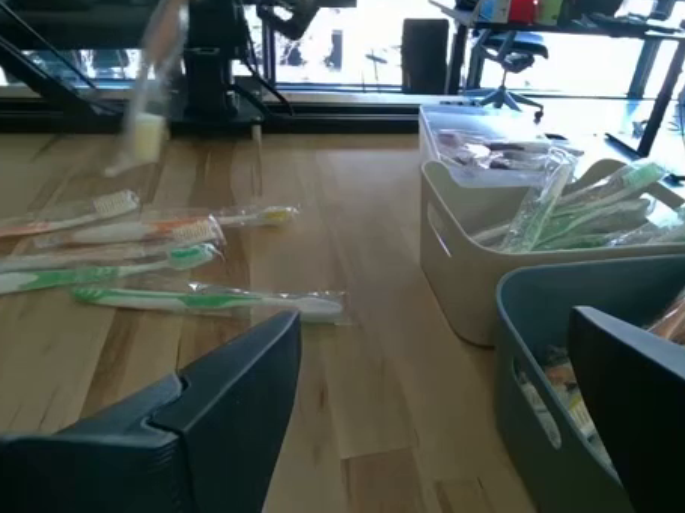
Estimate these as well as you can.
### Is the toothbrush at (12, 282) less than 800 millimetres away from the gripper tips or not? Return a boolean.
True

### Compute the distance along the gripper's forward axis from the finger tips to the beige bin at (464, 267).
Roughly 18.2 centimetres

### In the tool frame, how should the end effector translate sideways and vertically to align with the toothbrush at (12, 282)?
Left by 27.6 centimetres, then down by 8.6 centimetres

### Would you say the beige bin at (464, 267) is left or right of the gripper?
Right

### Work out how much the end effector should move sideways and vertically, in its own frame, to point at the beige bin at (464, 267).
Right by 3.0 centimetres, then down by 6.5 centimetres

